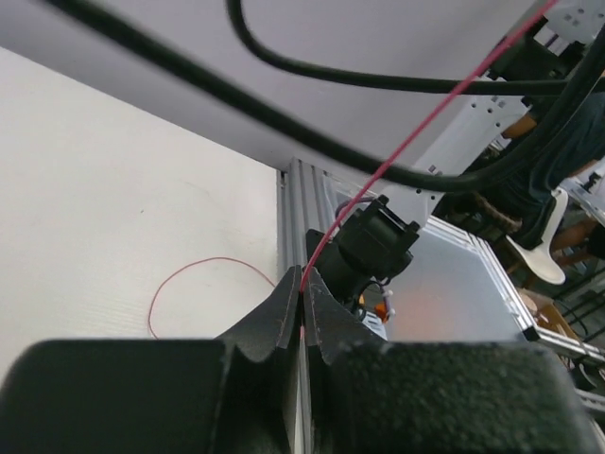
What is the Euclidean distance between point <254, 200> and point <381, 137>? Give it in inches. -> 11.9 inches
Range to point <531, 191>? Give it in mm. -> 1821 millimetres
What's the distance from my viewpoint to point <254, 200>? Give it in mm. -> 576 millimetres
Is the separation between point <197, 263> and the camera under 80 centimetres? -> yes
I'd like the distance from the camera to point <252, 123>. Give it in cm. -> 68.0 centimetres
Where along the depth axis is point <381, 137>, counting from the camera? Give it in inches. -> 28.4 inches
